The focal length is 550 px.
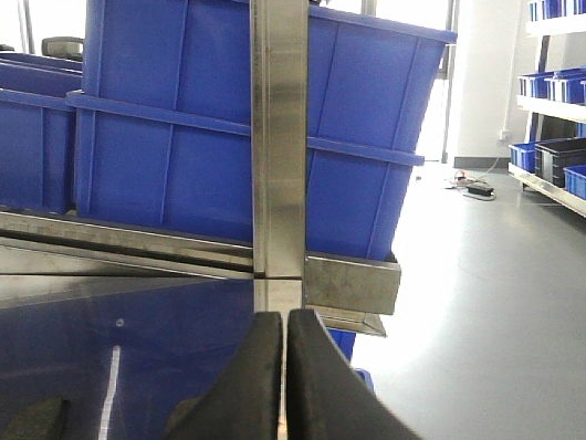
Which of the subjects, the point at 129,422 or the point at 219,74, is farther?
the point at 219,74

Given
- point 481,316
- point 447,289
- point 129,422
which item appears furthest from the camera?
point 447,289

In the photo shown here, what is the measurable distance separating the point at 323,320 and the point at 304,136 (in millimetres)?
267

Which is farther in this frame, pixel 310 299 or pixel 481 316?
pixel 481 316

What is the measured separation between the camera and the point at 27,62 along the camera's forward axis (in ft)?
3.776

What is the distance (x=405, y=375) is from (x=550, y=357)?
0.580 meters

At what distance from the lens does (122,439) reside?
379 millimetres

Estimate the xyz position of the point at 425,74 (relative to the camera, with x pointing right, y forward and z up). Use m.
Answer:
(0.166, 0.690, 0.183)

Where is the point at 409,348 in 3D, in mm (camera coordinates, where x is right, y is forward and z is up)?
(450, 2135, -499)

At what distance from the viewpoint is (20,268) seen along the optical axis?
667mm

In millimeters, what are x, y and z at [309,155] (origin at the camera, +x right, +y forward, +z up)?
(21, 710, 84)

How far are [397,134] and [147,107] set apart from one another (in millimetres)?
321

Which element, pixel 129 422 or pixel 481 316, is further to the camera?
pixel 481 316

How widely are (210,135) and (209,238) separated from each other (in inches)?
5.26

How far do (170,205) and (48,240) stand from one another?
6.37 inches

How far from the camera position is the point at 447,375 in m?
1.963

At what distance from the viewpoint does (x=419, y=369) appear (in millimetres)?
2000

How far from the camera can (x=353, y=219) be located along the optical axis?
74.3cm

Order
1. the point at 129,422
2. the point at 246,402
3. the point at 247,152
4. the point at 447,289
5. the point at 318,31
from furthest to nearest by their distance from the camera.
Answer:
the point at 447,289, the point at 247,152, the point at 318,31, the point at 129,422, the point at 246,402

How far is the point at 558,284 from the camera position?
2734mm

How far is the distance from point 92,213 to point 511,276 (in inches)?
99.07

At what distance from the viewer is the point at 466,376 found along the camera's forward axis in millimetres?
1964

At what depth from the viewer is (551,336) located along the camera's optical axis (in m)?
2.233
